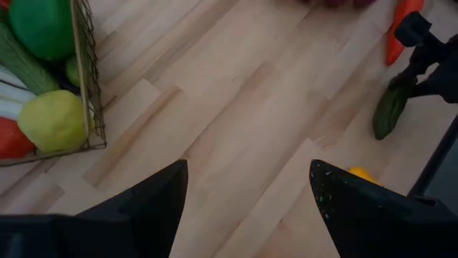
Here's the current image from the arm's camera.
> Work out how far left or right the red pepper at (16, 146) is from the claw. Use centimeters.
29.5 centimeters left
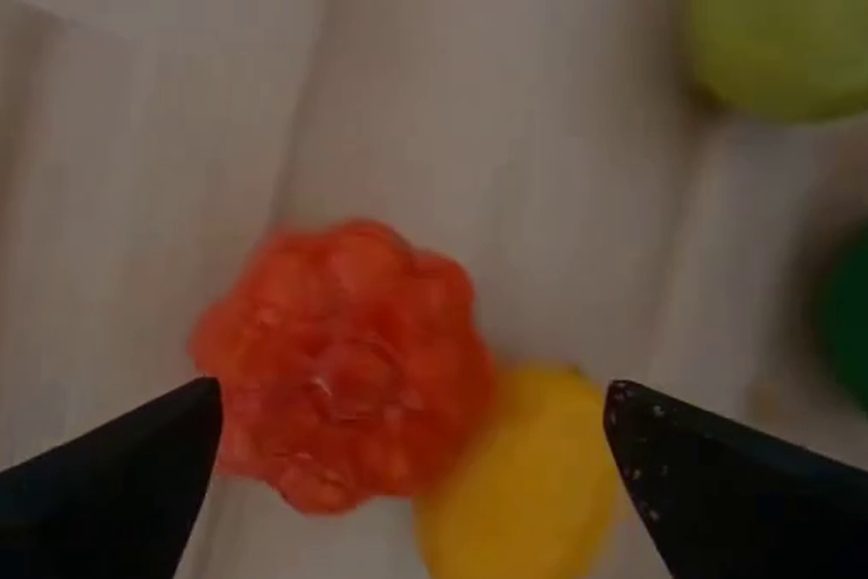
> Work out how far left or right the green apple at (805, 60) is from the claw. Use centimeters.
10.2 centimeters right
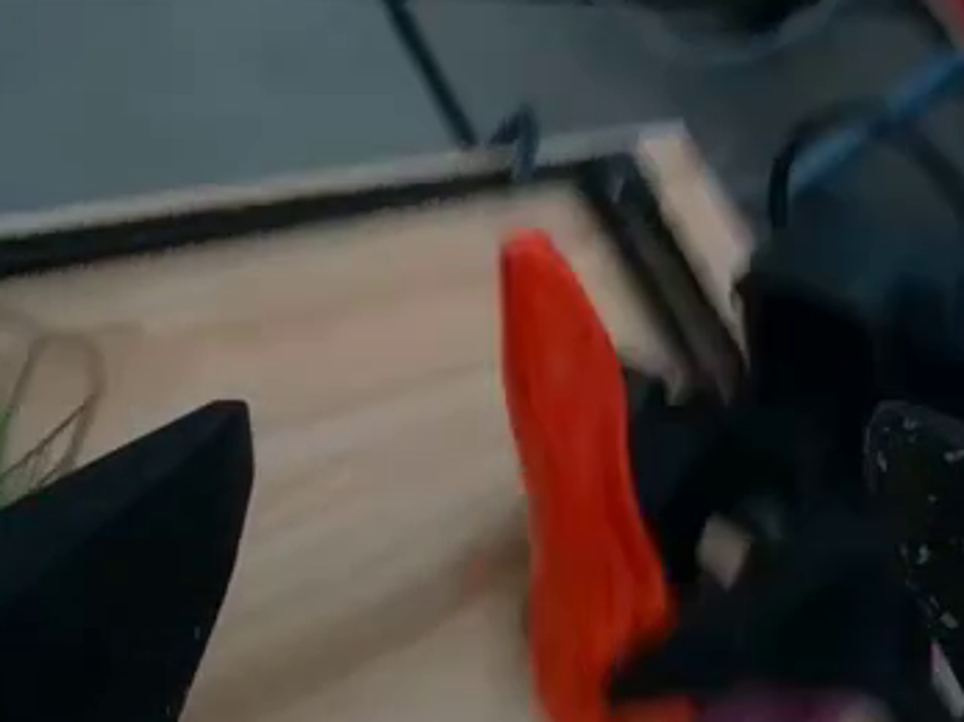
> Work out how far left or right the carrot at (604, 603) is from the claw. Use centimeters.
1.6 centimeters right
